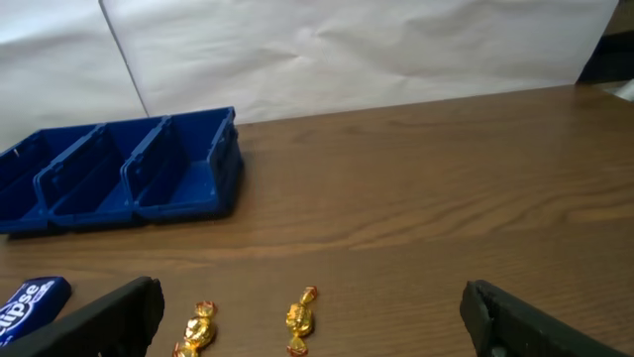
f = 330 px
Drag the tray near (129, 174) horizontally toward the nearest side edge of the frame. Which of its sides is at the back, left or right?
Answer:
right
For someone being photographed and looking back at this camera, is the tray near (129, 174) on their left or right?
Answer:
right
